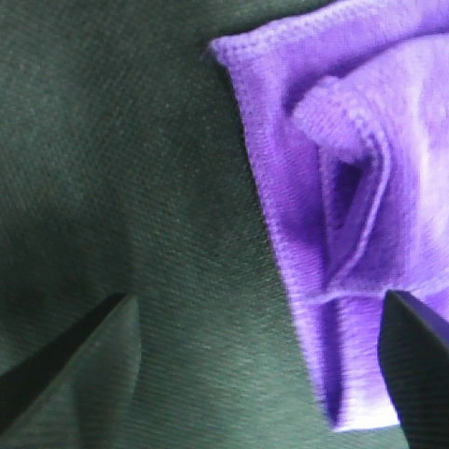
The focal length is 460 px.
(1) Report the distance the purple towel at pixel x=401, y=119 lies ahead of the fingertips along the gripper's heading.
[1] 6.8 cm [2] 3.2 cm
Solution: [2]
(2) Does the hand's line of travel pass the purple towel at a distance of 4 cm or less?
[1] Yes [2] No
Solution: [2]
